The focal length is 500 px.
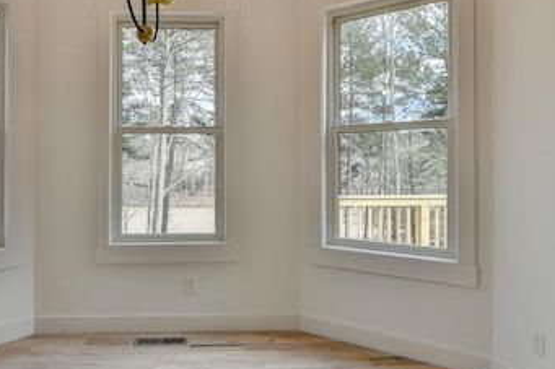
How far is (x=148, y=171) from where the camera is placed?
3337 mm

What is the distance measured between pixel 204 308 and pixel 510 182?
202 cm

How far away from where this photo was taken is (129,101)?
329cm

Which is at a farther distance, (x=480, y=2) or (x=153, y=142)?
(x=153, y=142)

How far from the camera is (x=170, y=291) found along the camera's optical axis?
3.35 m

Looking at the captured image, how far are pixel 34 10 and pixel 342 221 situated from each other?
2473mm

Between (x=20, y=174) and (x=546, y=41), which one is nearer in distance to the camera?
(x=546, y=41)

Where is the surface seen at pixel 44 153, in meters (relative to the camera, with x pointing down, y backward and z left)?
(-0.21, -3.14, 1.55)

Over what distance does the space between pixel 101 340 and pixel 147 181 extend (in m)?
1.08

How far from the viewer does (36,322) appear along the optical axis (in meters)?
3.22

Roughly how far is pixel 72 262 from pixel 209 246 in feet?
3.03

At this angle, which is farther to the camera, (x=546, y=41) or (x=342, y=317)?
(x=342, y=317)

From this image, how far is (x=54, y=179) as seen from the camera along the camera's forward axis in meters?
3.16

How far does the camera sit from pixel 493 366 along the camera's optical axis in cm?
284

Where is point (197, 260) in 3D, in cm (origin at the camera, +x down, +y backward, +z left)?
(52, -335, 55)

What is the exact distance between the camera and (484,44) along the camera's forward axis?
2818 millimetres

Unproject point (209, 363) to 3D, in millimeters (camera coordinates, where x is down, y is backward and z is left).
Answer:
(1035, -2890, 408)

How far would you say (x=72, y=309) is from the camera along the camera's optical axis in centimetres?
325

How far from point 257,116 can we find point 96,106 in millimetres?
1080

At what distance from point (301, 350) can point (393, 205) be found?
1057 millimetres

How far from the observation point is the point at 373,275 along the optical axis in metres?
3.19
